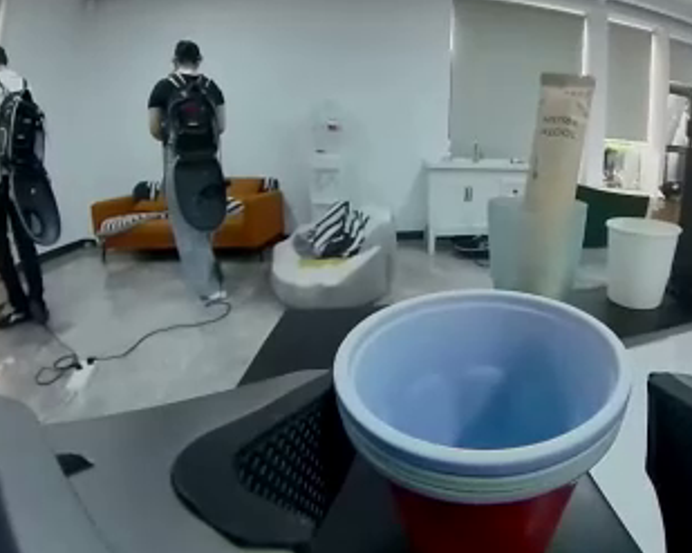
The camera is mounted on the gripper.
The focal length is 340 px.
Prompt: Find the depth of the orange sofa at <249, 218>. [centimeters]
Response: 286.0 centimeters or so.

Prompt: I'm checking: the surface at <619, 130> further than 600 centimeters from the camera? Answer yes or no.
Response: No.

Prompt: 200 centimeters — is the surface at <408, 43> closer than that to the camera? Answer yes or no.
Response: No.

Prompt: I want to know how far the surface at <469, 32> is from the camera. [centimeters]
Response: The depth is 255.5 centimeters.

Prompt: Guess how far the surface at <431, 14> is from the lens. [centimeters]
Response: It's 255.5 centimeters away.

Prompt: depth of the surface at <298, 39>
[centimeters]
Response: Estimated at 287.0 centimeters.

